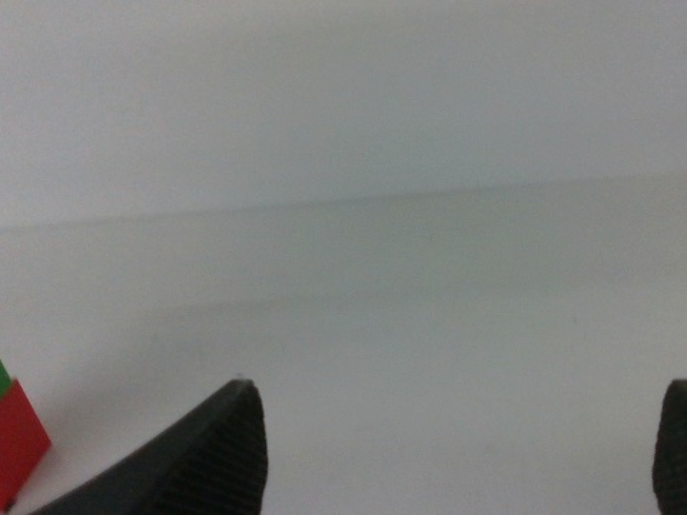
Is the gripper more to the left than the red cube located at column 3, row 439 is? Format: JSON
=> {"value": false}
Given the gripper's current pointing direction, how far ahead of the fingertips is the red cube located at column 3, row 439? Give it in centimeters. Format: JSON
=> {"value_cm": 19.1}
